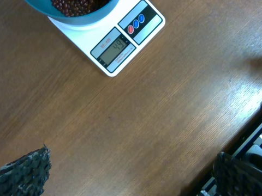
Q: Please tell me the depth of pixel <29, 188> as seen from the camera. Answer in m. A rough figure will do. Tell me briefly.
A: Around 0.08 m.
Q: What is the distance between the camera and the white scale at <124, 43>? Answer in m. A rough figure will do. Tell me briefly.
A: Roughly 0.33 m from the viewpoint.
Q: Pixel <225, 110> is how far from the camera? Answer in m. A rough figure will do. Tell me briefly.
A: About 0.34 m.
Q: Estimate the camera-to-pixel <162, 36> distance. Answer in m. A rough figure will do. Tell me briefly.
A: Estimated at 0.35 m.
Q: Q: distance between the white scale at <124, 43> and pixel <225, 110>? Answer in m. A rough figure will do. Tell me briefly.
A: My estimate is 0.24 m.
